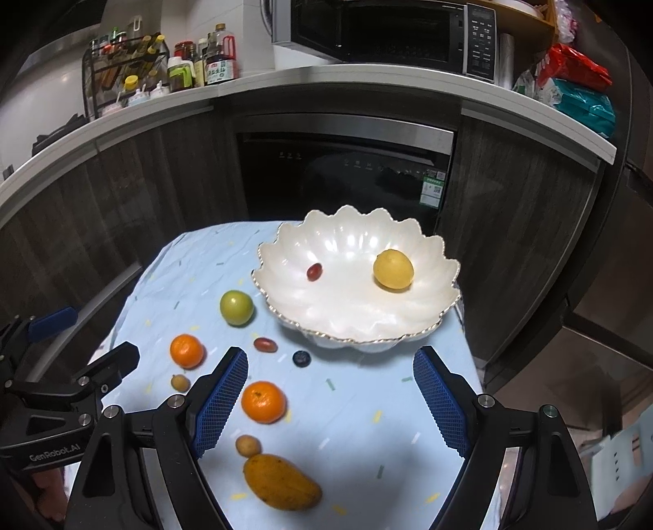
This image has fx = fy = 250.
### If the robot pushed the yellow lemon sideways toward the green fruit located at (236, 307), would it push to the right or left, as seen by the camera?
Left

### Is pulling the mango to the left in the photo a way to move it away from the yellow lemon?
Yes

